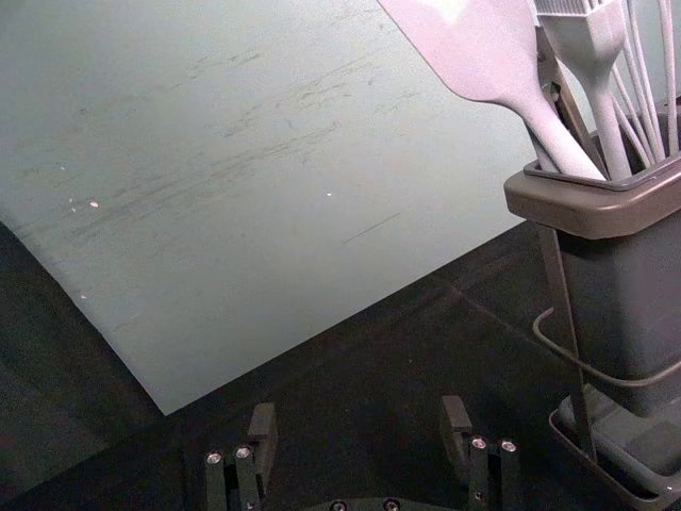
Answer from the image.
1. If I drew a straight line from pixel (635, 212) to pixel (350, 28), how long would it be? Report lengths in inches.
22.8in
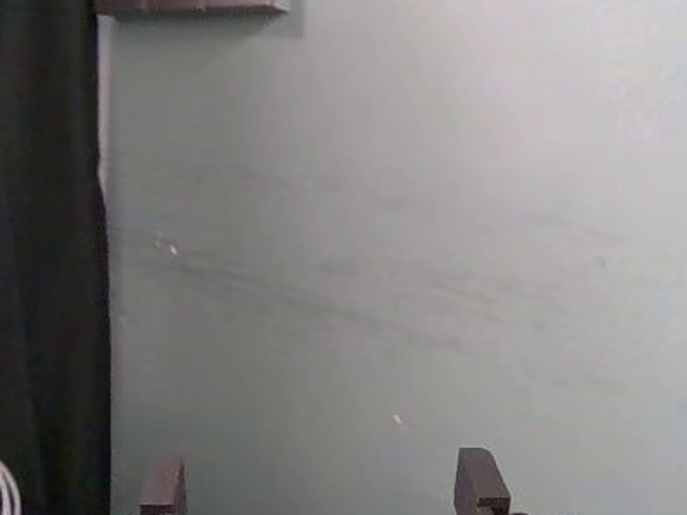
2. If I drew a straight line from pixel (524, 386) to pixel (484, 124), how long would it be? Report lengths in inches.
10.3in
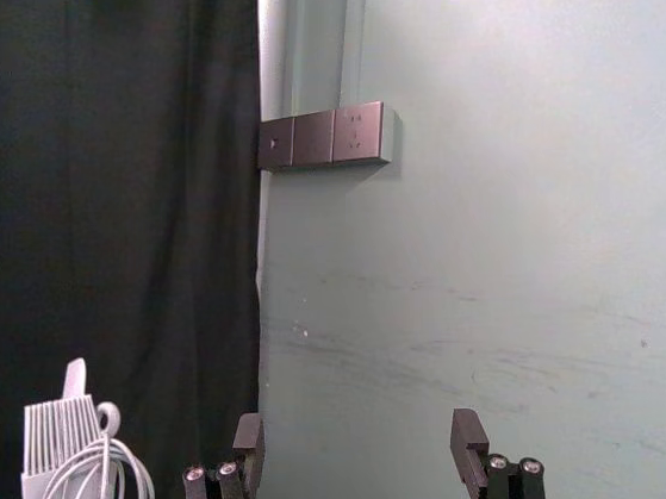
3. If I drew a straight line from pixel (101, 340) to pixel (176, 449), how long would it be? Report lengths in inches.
9.7in
